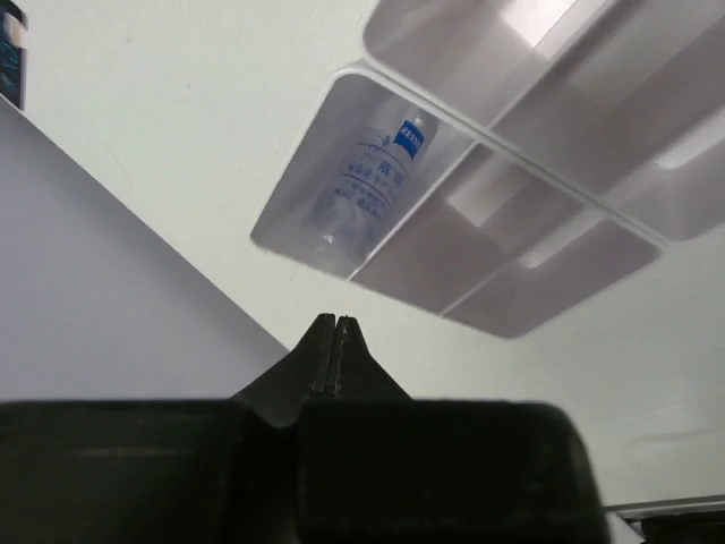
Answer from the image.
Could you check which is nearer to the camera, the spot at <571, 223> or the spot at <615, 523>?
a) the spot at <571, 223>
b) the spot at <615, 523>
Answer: a)
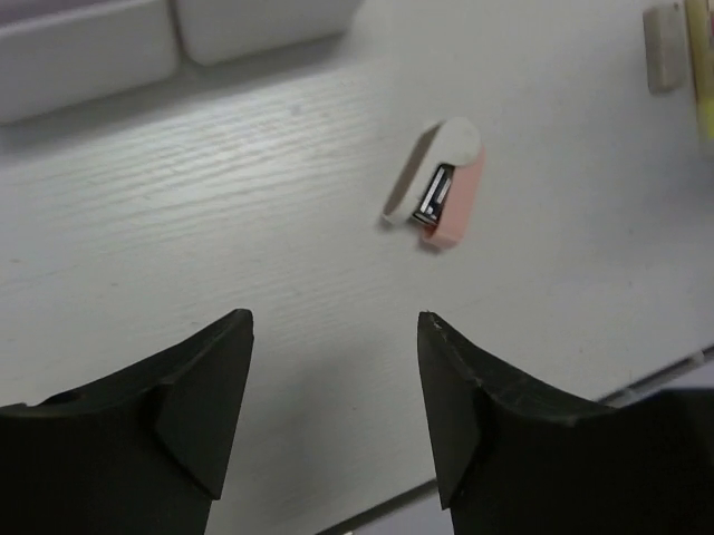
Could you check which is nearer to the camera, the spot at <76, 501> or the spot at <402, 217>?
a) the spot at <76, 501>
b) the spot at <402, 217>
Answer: a)
